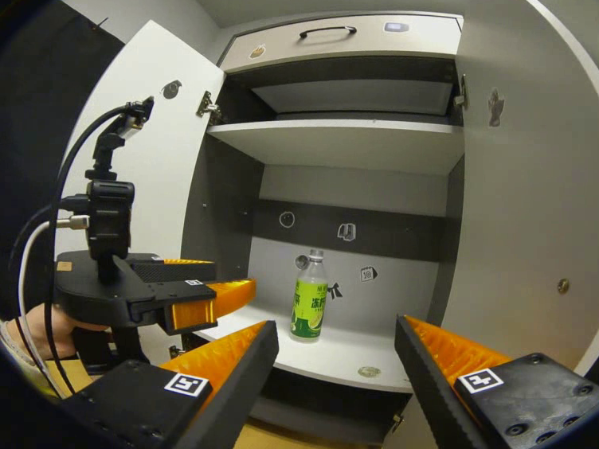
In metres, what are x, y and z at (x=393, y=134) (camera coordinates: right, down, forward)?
(0.145, -0.160, 0.356)

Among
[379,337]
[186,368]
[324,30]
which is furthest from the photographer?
[379,337]

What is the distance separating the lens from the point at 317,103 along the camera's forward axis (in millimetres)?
603

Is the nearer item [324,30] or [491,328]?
[491,328]

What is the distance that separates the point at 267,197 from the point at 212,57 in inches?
71.20

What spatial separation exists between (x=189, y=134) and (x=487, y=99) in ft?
1.570

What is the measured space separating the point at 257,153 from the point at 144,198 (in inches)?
12.37

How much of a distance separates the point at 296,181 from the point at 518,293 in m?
0.581

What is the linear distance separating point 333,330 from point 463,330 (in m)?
0.378

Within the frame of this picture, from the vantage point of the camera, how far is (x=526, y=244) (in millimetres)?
114

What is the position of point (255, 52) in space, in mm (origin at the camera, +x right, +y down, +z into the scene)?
(-112, -419, 427)

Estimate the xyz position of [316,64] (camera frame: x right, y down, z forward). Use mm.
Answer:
(23, -348, 396)

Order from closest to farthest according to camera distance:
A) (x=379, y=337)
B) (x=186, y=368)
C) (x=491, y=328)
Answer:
(x=186, y=368) < (x=491, y=328) < (x=379, y=337)

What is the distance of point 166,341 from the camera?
0.423 meters

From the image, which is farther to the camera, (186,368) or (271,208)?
(271,208)

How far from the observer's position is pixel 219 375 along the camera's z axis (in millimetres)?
88

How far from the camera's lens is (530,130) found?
103mm

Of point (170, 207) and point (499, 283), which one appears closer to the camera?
point (499, 283)

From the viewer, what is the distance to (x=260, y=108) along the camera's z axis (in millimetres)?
621

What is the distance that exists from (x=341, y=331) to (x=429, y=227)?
33.6 centimetres

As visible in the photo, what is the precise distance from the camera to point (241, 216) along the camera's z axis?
2.109 feet

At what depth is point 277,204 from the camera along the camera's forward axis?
66.4cm

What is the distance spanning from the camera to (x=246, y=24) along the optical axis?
1516mm
